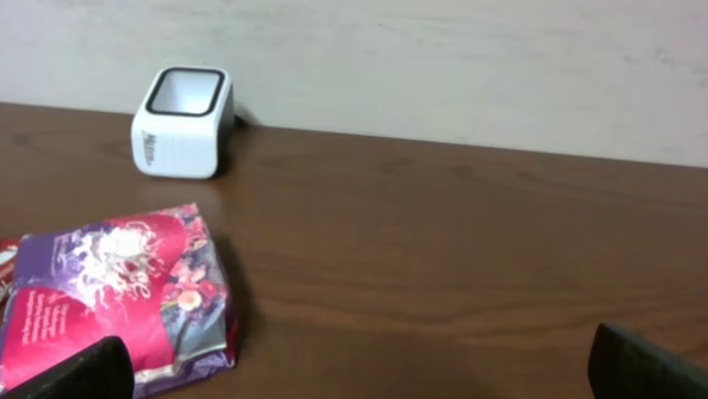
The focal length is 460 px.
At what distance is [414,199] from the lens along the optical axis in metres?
0.48

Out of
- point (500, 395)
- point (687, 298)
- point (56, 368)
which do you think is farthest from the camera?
point (687, 298)

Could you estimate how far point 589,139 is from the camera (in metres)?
0.60

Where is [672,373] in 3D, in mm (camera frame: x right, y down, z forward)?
(51, 28, 72)

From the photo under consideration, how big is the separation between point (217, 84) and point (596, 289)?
42.8cm

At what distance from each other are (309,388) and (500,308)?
16.1 cm

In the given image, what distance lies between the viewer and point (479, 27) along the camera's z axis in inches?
21.27

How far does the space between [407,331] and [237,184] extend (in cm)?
25.4

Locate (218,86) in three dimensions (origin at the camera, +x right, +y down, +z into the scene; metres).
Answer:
(-0.150, -0.125, 0.503)

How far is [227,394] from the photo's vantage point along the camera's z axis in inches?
10.59

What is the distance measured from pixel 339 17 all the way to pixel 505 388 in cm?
44.1

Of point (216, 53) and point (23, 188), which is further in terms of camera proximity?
point (216, 53)

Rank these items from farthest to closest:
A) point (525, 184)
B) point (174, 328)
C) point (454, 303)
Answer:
point (525, 184) → point (454, 303) → point (174, 328)

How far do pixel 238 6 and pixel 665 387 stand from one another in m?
0.57

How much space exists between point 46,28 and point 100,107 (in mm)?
111

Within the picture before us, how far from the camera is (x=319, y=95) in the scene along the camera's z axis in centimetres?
59.8

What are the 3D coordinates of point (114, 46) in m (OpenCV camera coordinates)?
(-0.310, -0.197, 0.583)

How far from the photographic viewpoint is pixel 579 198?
0.51 metres

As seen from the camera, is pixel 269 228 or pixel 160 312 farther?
pixel 269 228

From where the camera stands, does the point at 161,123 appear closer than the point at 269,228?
No

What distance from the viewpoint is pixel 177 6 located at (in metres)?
0.55

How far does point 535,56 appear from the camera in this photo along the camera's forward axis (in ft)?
1.81

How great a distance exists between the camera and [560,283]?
0.38 m
